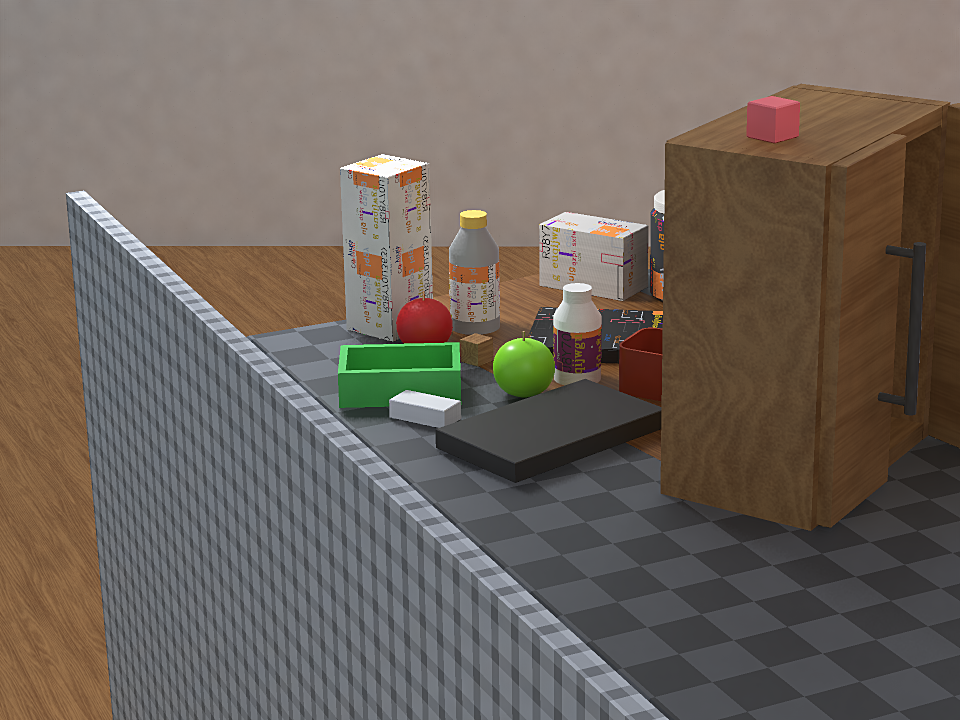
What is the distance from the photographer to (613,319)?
2.341 meters

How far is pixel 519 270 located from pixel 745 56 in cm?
83.9

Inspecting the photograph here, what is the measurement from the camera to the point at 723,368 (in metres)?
1.851

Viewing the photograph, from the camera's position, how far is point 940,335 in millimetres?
2001

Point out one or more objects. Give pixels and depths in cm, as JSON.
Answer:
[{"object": "box", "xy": [594, 254], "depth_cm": 245.0}]

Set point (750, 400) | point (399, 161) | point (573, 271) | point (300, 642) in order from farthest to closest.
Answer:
point (573, 271) → point (399, 161) → point (750, 400) → point (300, 642)

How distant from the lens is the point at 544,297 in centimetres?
246.8

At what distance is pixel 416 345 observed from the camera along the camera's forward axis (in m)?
2.208

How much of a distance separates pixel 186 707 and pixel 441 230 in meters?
3.811

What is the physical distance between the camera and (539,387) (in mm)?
2144

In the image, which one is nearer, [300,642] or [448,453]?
[300,642]

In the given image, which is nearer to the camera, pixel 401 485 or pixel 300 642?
pixel 401 485

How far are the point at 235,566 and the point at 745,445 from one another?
46.7 cm

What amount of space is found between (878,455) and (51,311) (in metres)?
3.787

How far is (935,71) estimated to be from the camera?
18.425ft

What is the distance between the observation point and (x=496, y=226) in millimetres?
5839

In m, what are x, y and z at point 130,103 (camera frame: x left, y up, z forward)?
(0.967, 0.709, 5.777)

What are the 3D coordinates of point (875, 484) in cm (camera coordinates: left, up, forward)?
(-36.3, -11.4, 191.8)
